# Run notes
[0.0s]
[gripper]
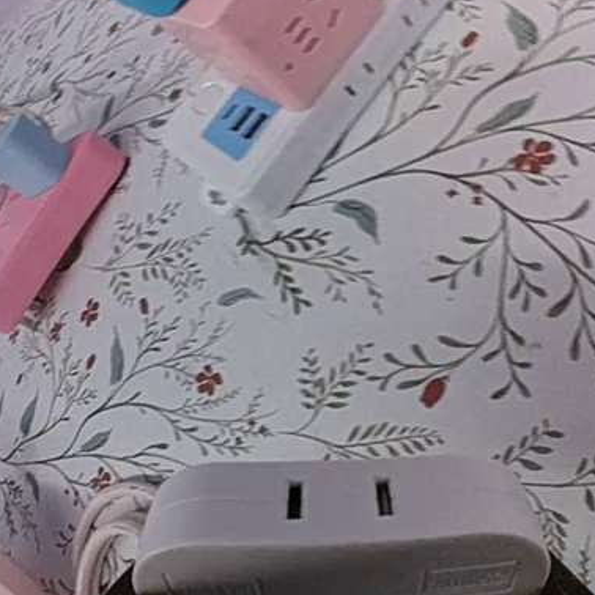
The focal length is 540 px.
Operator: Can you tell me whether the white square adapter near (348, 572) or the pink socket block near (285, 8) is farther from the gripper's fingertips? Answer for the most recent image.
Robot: the pink socket block
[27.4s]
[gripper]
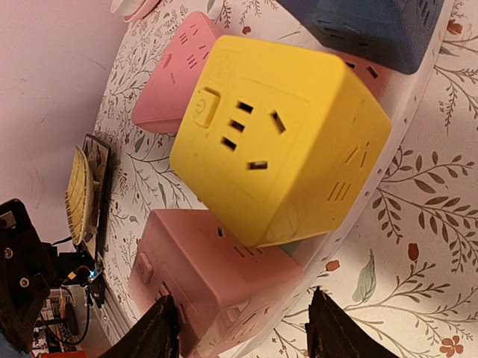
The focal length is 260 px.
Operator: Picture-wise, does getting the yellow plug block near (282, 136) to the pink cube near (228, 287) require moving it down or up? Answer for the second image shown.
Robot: down
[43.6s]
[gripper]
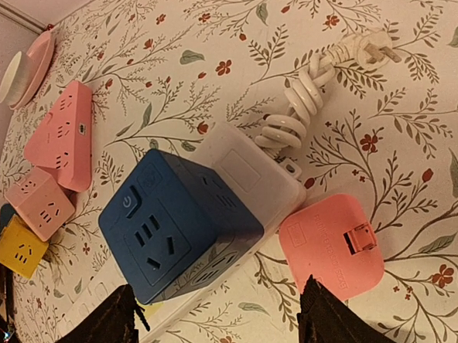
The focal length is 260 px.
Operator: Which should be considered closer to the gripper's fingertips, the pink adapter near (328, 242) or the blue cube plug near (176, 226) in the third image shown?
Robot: the blue cube plug
